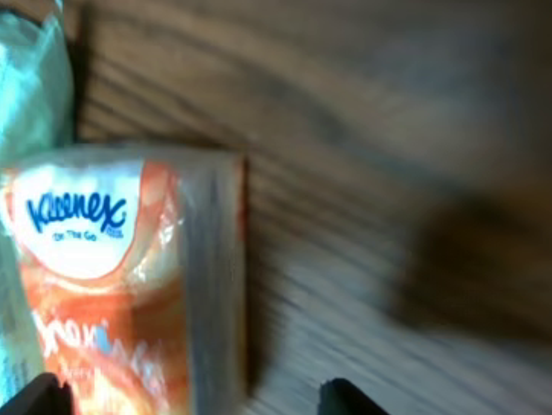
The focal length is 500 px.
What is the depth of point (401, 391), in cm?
11.0
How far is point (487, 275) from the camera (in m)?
0.09
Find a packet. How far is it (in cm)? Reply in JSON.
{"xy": [121, 215], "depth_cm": 9.7}
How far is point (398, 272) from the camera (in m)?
0.10
